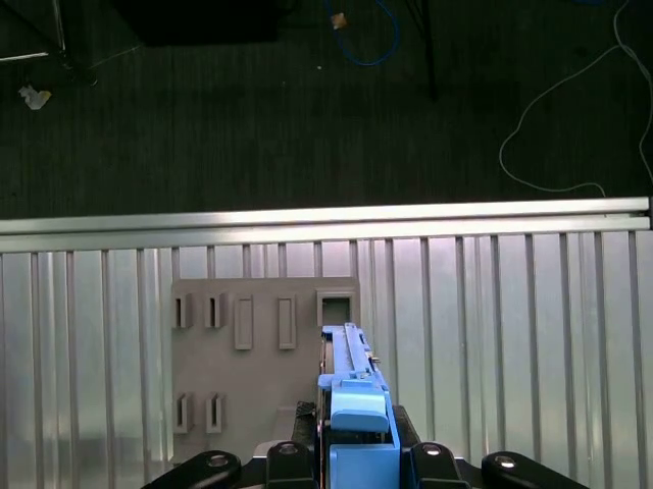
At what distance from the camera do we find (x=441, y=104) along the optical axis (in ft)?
4.232

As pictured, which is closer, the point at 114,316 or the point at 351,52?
the point at 114,316

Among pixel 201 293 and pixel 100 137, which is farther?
pixel 100 137

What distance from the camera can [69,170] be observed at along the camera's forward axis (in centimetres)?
126.7

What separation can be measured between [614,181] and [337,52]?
998 mm

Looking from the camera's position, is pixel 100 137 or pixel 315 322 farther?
pixel 100 137

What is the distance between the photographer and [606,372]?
45.0 centimetres

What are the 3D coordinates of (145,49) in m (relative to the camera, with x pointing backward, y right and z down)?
(-1.266, -0.575, -0.635)

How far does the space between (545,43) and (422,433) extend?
1.376 m

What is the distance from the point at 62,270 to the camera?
44.7 cm

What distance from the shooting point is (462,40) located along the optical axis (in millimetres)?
1299

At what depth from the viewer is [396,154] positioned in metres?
1.282

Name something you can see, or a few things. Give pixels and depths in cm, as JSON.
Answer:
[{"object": "grey slotted holder plate", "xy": [256, 317], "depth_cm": 43.9}, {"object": "disk", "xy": [352, 402], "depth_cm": 12.5}]

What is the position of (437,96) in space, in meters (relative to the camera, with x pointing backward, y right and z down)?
(-1.290, 0.355, -0.493)

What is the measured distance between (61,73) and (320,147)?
0.854 m

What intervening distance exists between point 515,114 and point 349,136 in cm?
54.7

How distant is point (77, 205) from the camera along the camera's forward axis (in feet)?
4.157

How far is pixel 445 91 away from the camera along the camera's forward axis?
129.2cm
